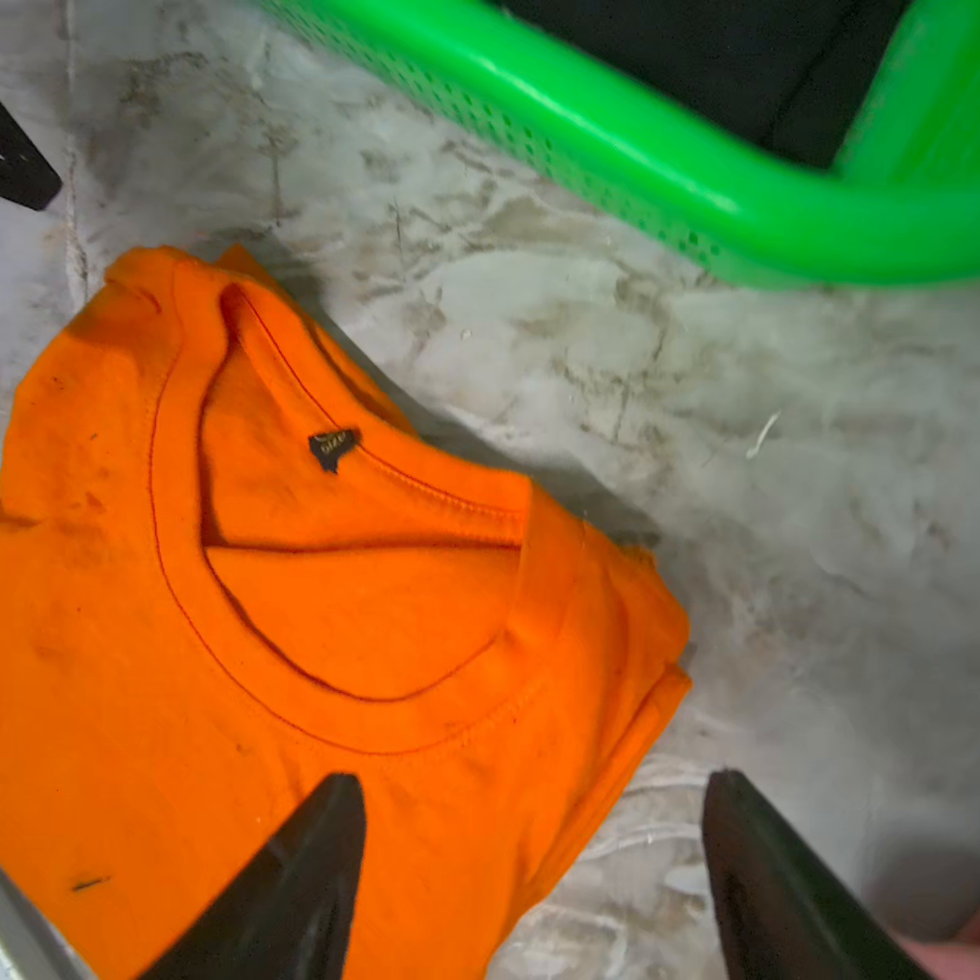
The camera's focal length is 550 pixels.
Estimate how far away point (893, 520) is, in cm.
17.6
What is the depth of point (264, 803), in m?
0.183
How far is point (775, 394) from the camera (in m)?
0.185
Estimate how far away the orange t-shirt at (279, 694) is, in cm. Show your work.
Real size ≈ 23.8 cm
Opposite edges: (0, 484), (545, 894)
Size in the image = sqrt((545 - 0)^2 + (894 - 484)^2) = 682 px
Distance = focal length * real size / size in the image = 550 * 23.8 / 682 = 19.2 cm
